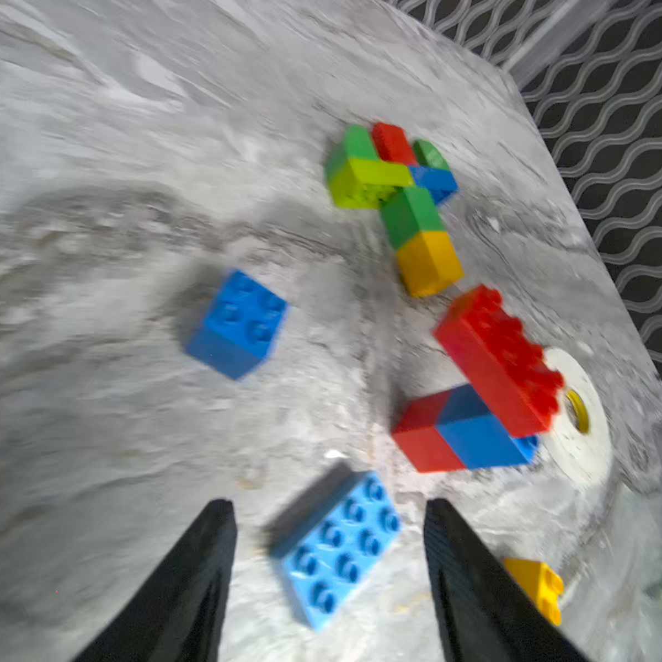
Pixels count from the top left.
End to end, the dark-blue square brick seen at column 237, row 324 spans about 0.045 metres.
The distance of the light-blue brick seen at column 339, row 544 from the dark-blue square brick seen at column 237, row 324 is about 0.106 metres.
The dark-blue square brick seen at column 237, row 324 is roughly 0.031 metres across.
